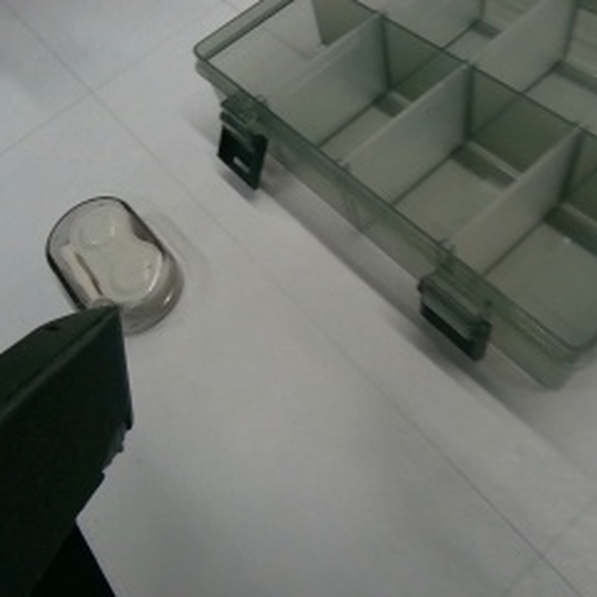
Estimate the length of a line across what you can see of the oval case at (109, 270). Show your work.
Real span ~ 4.0 cm
Edges: (75, 301), (153, 232)
Apparent span = sqrt((153 - 75)**2 + (301 - 232)**2) = 104 px
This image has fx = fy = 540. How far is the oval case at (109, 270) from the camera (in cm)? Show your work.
Distance from the camera = focal length * real span / apparent span = 540 * 4.0 / 104 = 20.8 cm
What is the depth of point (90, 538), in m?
0.183
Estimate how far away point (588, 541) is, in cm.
15.8
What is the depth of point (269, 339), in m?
0.206
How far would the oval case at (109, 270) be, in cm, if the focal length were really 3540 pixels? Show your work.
Distance from the camera = focal length * real span / apparent span = 3540 * 4.0 / 104 = 136.2 cm
